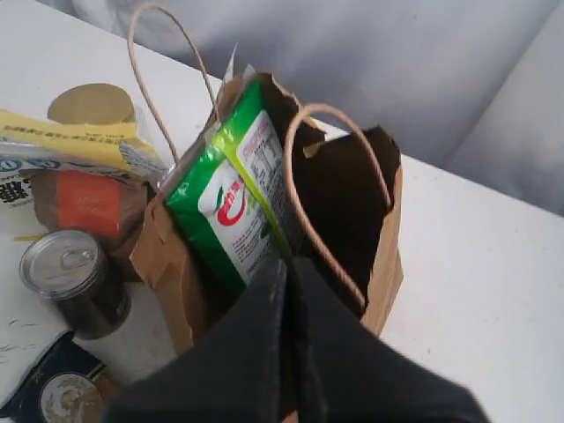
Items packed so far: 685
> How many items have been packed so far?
So far, 685 items have been packed.
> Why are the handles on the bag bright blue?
The bag's handles aren't blue; they're a brownish tan.
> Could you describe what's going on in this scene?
An open brown paper bag with looped handles stands among some groceries, with a green and white package inside it. To its left are a dark, round-topped container, a yellow package and a few other items. A dark shape, probably part of the gripper, fills the bottom of the view.
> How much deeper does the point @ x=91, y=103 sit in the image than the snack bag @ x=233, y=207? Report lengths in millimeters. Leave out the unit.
159
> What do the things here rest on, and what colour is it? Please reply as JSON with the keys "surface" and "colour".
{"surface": "a plain, flat surface", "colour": "white or pale grey"}
